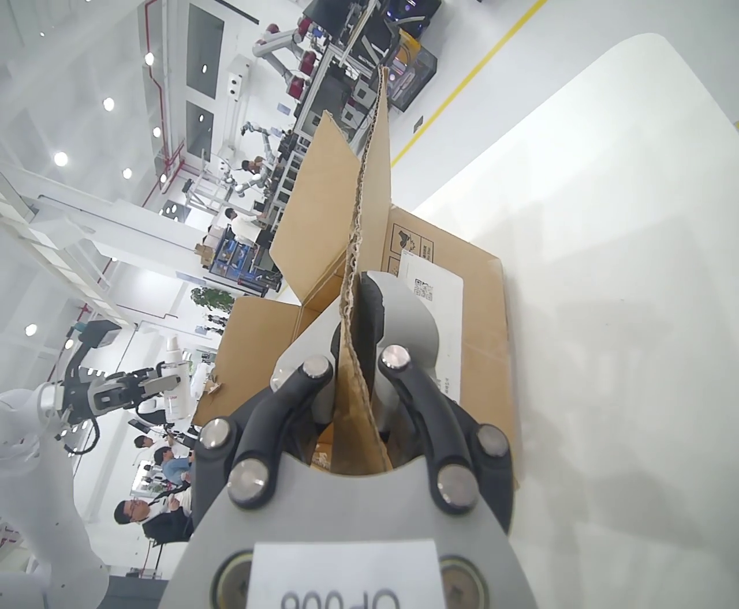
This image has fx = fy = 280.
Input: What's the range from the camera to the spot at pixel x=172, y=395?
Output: The depth is 0.5 m.
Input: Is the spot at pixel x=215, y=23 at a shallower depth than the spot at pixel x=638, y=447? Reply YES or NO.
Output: NO
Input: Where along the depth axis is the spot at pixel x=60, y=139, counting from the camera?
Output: It's 3.0 m away.
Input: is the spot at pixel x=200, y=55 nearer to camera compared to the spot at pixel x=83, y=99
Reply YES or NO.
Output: NO
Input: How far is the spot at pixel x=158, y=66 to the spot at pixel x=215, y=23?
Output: About 1.1 m.
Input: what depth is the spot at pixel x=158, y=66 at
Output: 4.0 m or so.
